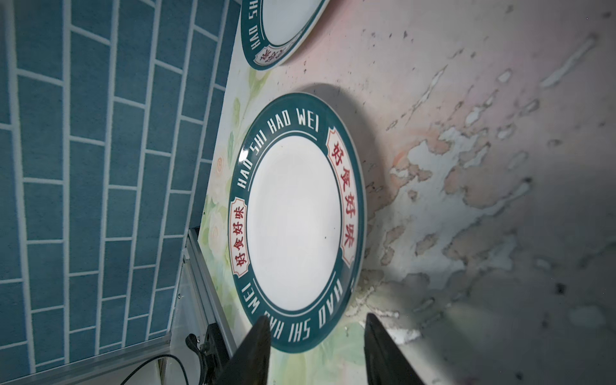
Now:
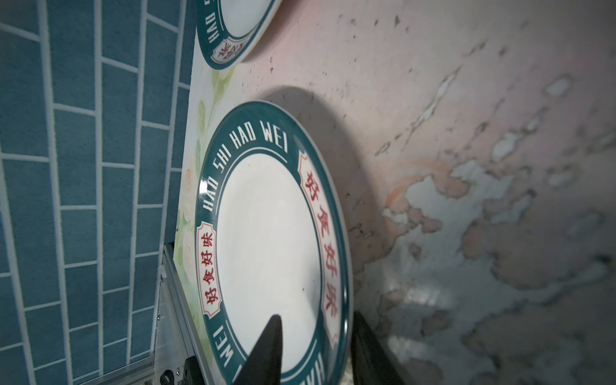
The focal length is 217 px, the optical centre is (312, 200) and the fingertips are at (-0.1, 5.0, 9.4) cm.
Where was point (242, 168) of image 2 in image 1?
[275, 150]
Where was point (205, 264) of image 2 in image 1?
[236, 233]
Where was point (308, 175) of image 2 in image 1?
[335, 146]
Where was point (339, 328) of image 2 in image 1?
[355, 251]
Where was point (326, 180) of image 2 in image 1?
[351, 146]
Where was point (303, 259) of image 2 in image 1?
[325, 213]
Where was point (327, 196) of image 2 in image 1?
[350, 157]
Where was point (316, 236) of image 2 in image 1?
[338, 192]
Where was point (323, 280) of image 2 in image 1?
[343, 223]
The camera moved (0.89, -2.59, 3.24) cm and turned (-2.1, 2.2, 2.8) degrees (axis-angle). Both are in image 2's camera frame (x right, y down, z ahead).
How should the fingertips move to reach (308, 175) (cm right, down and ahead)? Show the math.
Same point in image 1: (335, 146)
Lens distortion: small
Without the rotation = (335, 146) rotated by (2.1, -2.2, -2.8) degrees = (324, 137)
Shift in y = 137 - 175 = -38 px
Pixels from centre = 137 - 200 = -63 px
Depth = (focal length × move down - pixels from centre × move ahead) / shift = (217 × (-2.59) - (-63) × 3.24) / (-38) = (-562.03 - (-204.12)) / (-38) = -357.91 / (-38) = 9.4 cm
Right of the camera = (x - centre x) × depth / focal length = (308 - 312) × 9.4 / 217 = -0.2 cm
Down from the camera = (y - centre y) × depth / focal length = (175 - 200) × 9.4 / 217 = -1.1 cm
From the fingertips = (right, down, depth) - fingertips = (-0.2, -1.1, 9.4) - (-0.1, 5.0, 9.4) = (-0.1, -6.1, 0.0) cm
Is that point where the fingertips would close? no
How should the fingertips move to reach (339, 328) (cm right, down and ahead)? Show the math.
Same point in image 1: (355, 251)
Lens distortion: small
Without the rotation = (355, 251) rotated by (2.1, -2.2, -2.8) degrees = (348, 240)
Shift in y = 240 - 328 = -88 px
Pixels from centre = 240 - 200 = 40 px
Depth = (focal length × move down - pixels from centre × move ahead) / shift = (217 × (-2.59) - 40 × 3.24) / (-88) = (-562.03 - 129.6) / (-88) = -691.63 / (-88) = 7.9 cm
Right of the camera ≈ 1.0 cm
Down from the camera ≈ 4.3 cm
From the fingertips = (right, down, depth) - fingertips = (1.0, 4.3, 7.9) - (-0.1, 5.0, 9.4) = (1.1, -0.7, -1.5) cm
Is that point where the fingertips would close? maybe
